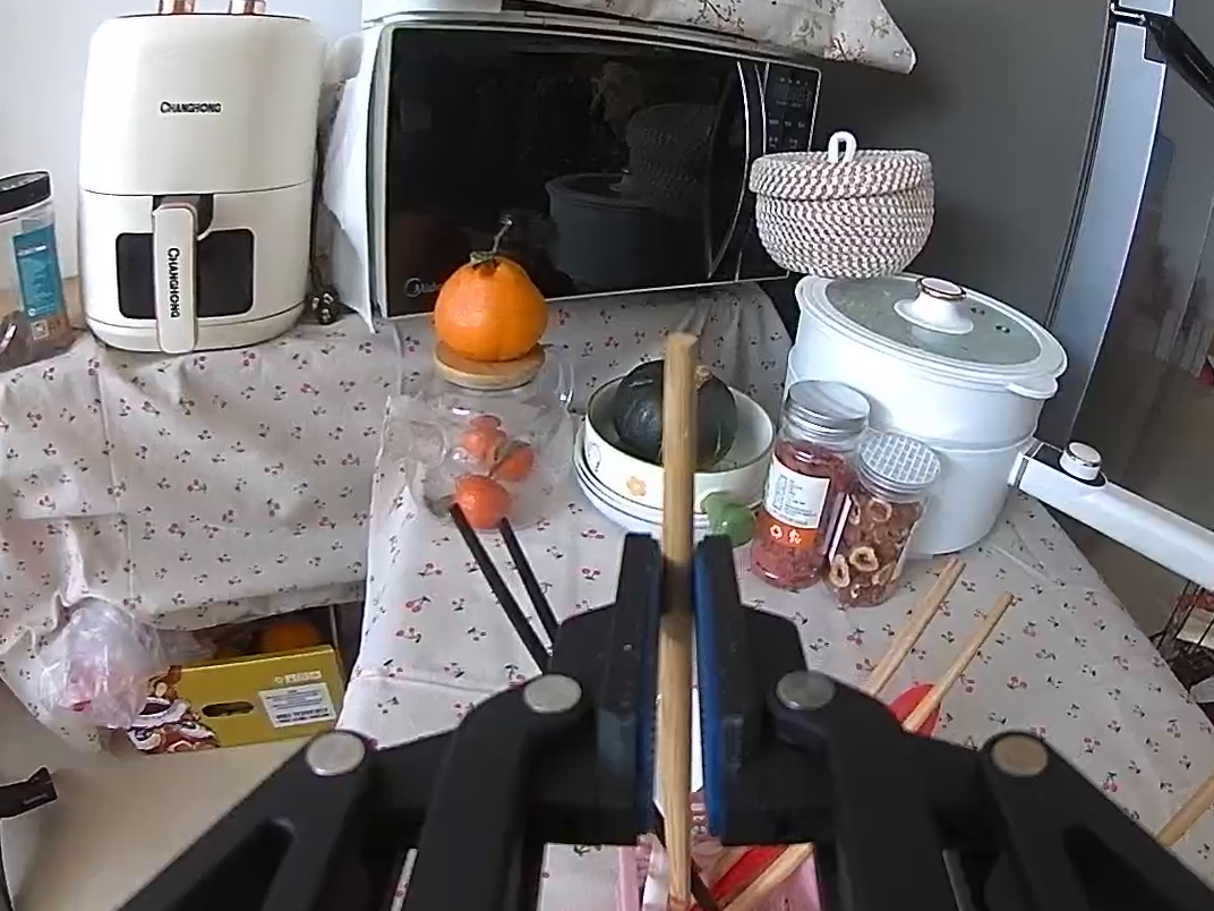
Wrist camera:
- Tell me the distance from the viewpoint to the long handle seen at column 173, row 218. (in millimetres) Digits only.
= 404
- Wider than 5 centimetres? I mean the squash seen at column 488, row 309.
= yes
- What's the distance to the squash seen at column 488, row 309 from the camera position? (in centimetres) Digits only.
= 45.9
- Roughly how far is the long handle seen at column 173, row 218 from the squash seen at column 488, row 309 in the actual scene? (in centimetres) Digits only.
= 25.7
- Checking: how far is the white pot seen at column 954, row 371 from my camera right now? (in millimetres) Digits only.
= 450
